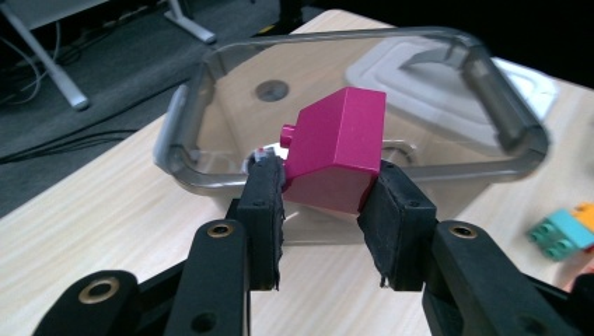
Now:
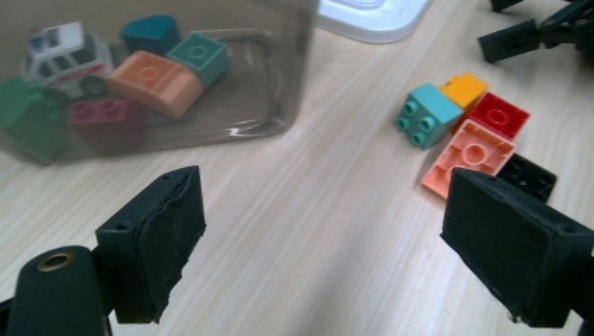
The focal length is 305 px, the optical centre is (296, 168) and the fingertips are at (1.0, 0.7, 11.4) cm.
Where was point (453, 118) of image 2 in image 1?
[588, 243]
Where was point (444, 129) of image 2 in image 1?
[580, 250]
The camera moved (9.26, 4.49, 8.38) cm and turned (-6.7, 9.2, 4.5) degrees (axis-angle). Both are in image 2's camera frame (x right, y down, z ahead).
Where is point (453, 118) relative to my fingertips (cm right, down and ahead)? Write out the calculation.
In image 1: (588, 243)
Lens distortion: small
With the camera's turn undone = (588, 243) rotated by (6.7, -9.2, -4.5) degrees = (505, 181)
Parallax in y = 181 - 118 = 63 px
Pixels from centre = 181 - 168 = 13 px
Depth = (focal length * move down - pixels from centre * move ahead) / parallax = (305 * 4.49 - 13 * 8.38) / 63 = (1369.45 - 108.94) / 63 = 1260.51 / 63 = 20.0 cm
Right of the camera = (x - centre x) * depth / focal length = (453 - 296) * 20.0 / 305 = 10.3 cm
Down from the camera = (y - centre y) * depth / focal length = (118 - 168) * 20.0 / 305 = -3.3 cm
From the fingertips = (right, down, depth) - fingertips = (10.3, -3.3, 20.0) - (1.0, 0.7, 11.4) = (9.3, -4.0, 8.6) cm
Between the fingers? no
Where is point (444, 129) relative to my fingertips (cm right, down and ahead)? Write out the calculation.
In image 1: (580, 250)
Lens distortion: small
With the camera's turn undone = (580, 250) rotated by (6.7, -9.2, -4.5) degrees = (499, 188)
Parallax in y = 188 - 129 = 59 px
Pixels from centre = 188 - 168 = 20 px
Depth = (focal length * move down - pixels from centre * move ahead) / parallax = (305 * 4.49 - 20 * 8.38) / 59 = (1369.45 - 167.6) / 59 = 1201.85 / 59 = 20.4 cm
Right of the camera = (x - centre x) * depth / focal length = (444 - 296) * 20.4 / 305 = 9.9 cm
Down from the camera = (y - centre y) * depth / focal length = (129 - 168) * 20.4 / 305 = -2.6 cm
From the fingertips = (right, down, depth) - fingertips = (9.9, -2.6, 20.4) - (1.0, 0.7, 11.4) = (8.9, -3.3, 9.0) cm
Between the fingers? no
